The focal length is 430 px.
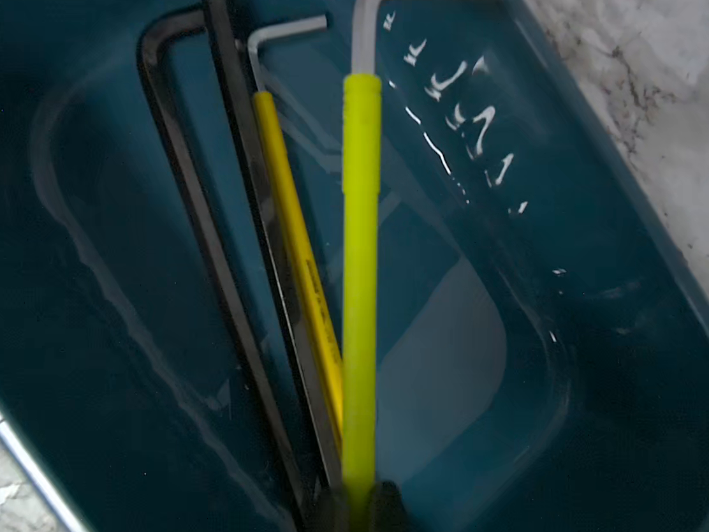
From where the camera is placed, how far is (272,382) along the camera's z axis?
167 millimetres

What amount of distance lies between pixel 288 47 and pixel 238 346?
0.11m

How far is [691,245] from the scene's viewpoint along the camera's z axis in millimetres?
196

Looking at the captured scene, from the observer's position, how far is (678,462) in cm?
12.9

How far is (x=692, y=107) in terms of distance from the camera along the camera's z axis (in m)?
0.20

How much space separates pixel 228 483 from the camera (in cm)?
16.0

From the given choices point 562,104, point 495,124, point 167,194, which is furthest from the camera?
point 167,194

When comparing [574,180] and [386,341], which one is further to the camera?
[386,341]

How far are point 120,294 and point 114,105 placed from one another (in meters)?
0.07

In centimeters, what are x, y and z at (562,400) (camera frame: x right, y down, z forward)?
(8.7, 5.3, 17.8)

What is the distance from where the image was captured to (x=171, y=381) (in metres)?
0.16

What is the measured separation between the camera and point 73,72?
160mm

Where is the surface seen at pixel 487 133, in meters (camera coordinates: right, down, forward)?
(0.046, -0.043, 0.149)

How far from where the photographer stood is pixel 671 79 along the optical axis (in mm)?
200

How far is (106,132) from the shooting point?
16.3 cm

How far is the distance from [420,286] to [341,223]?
1.59 inches

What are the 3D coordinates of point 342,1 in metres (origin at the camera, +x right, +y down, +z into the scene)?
(-0.005, -0.097, 0.170)

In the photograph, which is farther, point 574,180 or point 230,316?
point 230,316

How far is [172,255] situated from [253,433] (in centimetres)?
7.1

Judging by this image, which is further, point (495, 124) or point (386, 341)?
point (386, 341)

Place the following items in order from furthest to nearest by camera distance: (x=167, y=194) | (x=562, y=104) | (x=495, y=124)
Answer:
1. (x=167, y=194)
2. (x=495, y=124)
3. (x=562, y=104)

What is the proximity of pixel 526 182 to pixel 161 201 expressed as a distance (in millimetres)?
134

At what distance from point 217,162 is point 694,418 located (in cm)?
18.0
